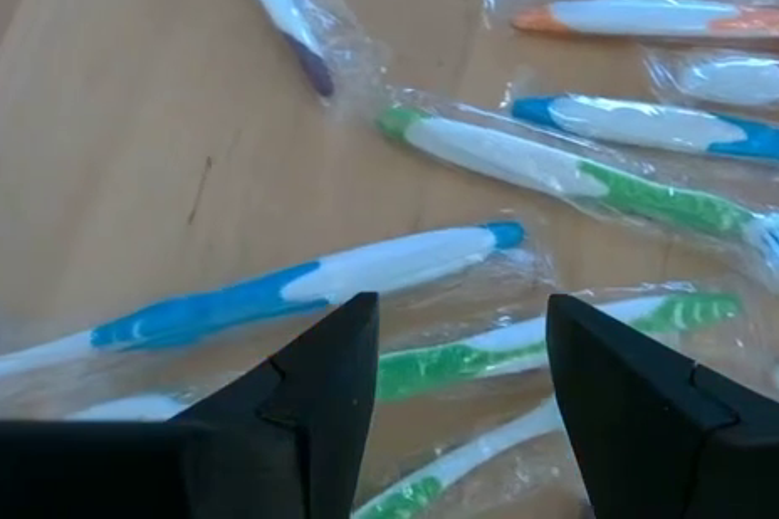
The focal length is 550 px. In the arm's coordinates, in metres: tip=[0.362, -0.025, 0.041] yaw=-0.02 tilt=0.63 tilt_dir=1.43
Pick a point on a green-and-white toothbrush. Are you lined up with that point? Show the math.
Green-and-white toothbrush: at (497, 351)
Spot straight below the gripper: (436, 332)
Gap right in the image ≈ 0.016 m
Gap up in the image ≈ -0.005 m
Image right, in the arm's axes = (cos(yaw), sin(yaw)) = (cos(-0.02), sin(-0.02)) = (1.000, -0.020)
Image up, in the arm's axes = (-sin(yaw), cos(yaw)) = (0.020, 1.000)
Move = gap right · image right + gap up · image up = 0.016 · (1.000, -0.020) + (-0.005) · (0.020, 1.000) = (0.016, -0.005) m
Goal = tip + move = (0.362, -0.025) + (0.016, -0.005) = (0.378, -0.030) m
Length of the move = √(0.016² + (-0.005)²) = 0.017 m
Lined up (within 0.02 m)? 0.017 < 0.02, so yes
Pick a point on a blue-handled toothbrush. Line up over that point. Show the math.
Blue-handled toothbrush: at (665, 126)
Spot straight below the gripper: (436, 332)
Gap right in the image ≈ 0.072 m
Gap up in the image ≈ 0.062 m
Image right, in the arm's axes = (cos(yaw), sin(yaw)) = (cos(-0.02), sin(-0.02)) = (1.000, -0.020)
Image up, in the arm's axes = (-sin(yaw), cos(yaw)) = (0.020, 1.000)
Move = gap right · image right + gap up · image up = 0.072 · (1.000, -0.020) + 0.062 · (0.020, 1.000) = (0.073, 0.061) m
Goal = tip + move = (0.362, -0.025) + (0.073, 0.061) = (0.435, 0.036) m
Length of the move = √(0.073² + 0.061²) = 0.095 m
Lined up already (within 0.02 m)? 0.095 ≥ 0.02, so no
